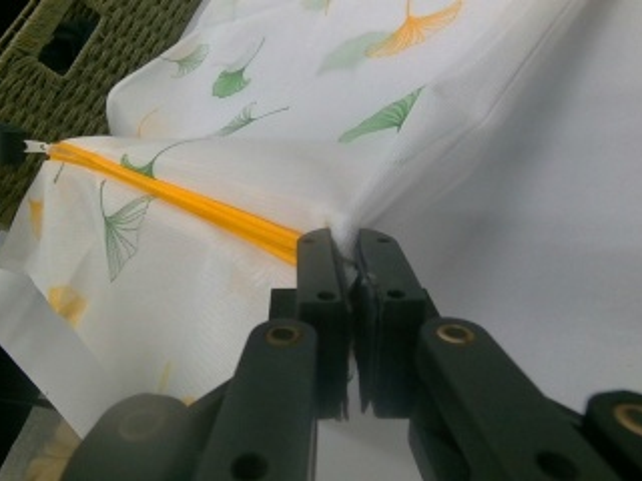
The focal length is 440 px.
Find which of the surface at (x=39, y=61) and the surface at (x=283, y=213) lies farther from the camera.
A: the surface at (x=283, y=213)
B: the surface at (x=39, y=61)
B: the surface at (x=39, y=61)
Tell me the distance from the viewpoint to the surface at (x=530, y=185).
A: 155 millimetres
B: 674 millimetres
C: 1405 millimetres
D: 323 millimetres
A: 155 millimetres
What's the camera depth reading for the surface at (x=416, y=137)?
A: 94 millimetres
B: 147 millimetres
B: 147 millimetres
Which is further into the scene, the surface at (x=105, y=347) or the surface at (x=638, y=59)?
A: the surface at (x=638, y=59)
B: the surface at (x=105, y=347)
B: the surface at (x=105, y=347)
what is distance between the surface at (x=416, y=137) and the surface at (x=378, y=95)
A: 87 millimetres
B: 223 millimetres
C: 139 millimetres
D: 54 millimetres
A: 87 millimetres
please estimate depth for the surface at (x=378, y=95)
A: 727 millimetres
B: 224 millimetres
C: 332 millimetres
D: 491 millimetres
B: 224 millimetres
